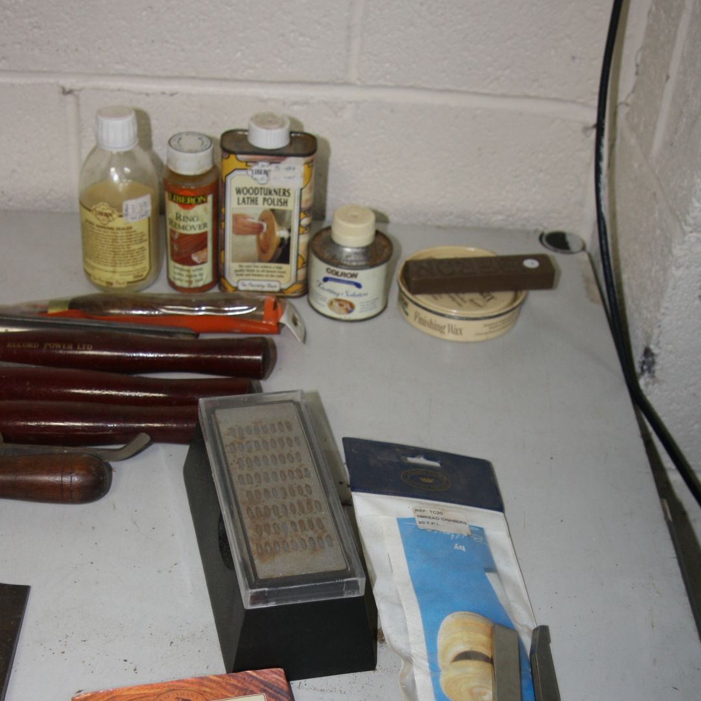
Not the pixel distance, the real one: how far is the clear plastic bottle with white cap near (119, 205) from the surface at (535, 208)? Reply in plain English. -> It's about 0.392 m.
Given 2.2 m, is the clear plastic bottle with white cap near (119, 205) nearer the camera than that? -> yes
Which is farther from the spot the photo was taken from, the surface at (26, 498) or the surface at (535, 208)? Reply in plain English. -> It would be the surface at (535, 208).
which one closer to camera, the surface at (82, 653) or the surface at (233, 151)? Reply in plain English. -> The surface at (82, 653) is the nearer one.
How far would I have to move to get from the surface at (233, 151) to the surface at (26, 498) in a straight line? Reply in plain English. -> I get 0.319 m.
